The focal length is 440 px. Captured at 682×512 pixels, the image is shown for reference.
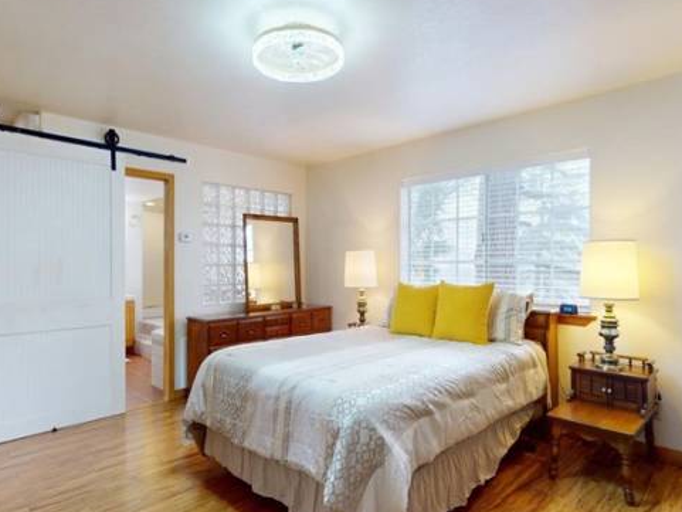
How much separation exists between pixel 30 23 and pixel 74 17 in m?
0.25

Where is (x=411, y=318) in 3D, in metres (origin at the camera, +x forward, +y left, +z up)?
(3.43, -0.55, -0.50)

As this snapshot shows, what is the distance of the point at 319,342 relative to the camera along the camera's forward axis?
304cm

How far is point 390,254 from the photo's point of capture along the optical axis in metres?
4.46

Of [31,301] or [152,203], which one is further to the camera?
[152,203]

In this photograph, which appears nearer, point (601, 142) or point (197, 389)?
point (197, 389)

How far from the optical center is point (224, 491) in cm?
245

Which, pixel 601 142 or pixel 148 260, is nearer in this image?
pixel 601 142

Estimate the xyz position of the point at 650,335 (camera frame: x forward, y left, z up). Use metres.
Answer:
(2.96, -2.07, -0.54)

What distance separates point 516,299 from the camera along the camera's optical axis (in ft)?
10.5

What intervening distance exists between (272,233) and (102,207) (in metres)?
1.82

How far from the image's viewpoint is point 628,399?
269 cm

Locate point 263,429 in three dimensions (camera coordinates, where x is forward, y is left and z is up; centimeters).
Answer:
(218, 40, -88)

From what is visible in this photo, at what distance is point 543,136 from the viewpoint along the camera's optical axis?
11.3 ft

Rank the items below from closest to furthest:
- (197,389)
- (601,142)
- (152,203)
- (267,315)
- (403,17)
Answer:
(403,17)
(197,389)
(601,142)
(267,315)
(152,203)

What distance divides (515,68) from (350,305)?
2867mm

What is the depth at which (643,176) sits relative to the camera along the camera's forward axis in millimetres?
2988

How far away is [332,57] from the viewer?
7.56 ft

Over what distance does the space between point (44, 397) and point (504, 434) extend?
337 cm

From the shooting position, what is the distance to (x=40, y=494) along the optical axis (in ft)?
7.84

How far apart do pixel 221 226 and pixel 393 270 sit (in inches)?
73.3

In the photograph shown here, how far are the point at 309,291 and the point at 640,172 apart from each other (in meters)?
3.48

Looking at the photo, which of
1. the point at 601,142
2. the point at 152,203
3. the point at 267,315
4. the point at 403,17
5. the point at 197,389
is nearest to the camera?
the point at 403,17
